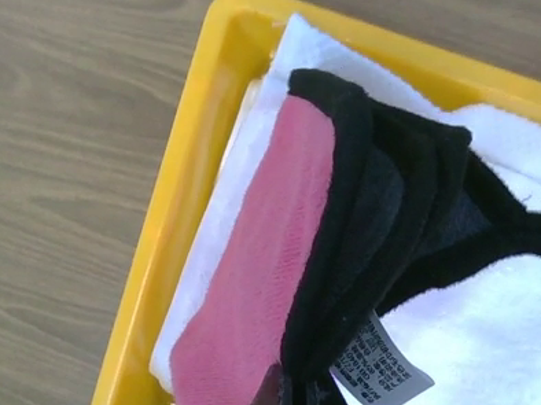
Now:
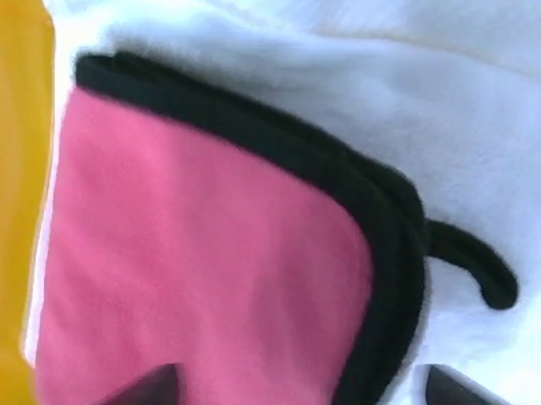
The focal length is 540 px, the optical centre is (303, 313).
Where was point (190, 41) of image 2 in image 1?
hidden
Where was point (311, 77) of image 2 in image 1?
hidden
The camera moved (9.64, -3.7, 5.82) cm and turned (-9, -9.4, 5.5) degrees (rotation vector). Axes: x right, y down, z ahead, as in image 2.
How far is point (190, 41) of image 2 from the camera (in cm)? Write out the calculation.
Match in image 1: hidden, so can't triangulate
Depth ≈ 18.5 cm
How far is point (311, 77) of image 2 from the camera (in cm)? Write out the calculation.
Match in image 1: hidden, so can't triangulate
Depth ≈ 18.6 cm
